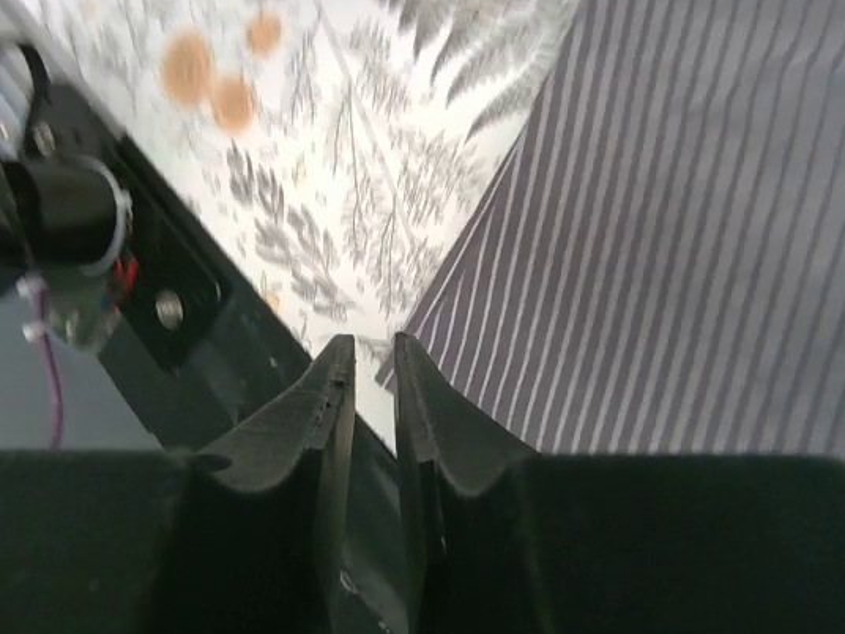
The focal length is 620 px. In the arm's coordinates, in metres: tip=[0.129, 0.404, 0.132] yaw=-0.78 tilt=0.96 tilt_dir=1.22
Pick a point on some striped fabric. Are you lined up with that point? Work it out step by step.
Striped fabric: pixel (659, 283)
Spot straight below the gripper: (524, 309)
Offset right in the image ≈ 0.050 m
Offset up in the image ≈ 0.012 m
Image right, in the arm's axes = (cos(yaw), sin(yaw)) = (cos(-0.78), sin(-0.78)) = (0.711, -0.703)
Image up, in the arm's axes = (-sin(yaw), cos(yaw)) = (0.703, 0.711)
Move = offset right × image right + offset up × image up = 0.050 × (0.711, -0.703) + 0.012 × (0.703, 0.711) = (0.044, -0.027) m
Goal = tip + move = (0.129, 0.404) + (0.044, -0.027) = (0.173, 0.377) m
Distance to move = √(0.044² + (-0.027)²) = 0.052 m
Lined up (within 0.02 m)? 0.052 ≥ 0.02, so no
